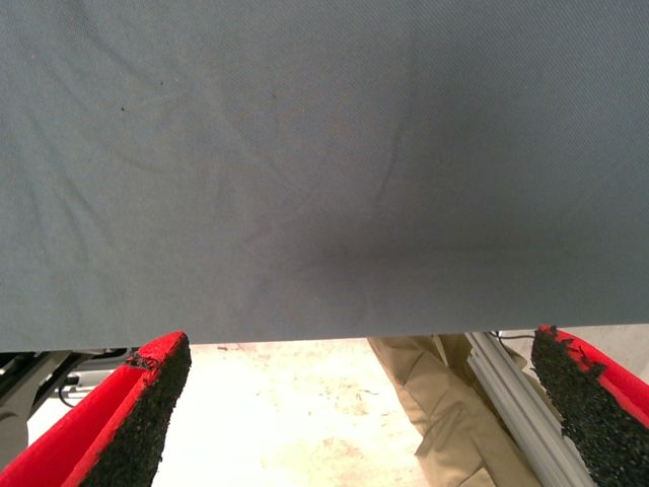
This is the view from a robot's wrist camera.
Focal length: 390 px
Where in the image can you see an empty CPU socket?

The camera can't see the empty CPU socket from here.

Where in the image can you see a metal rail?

(512,401)

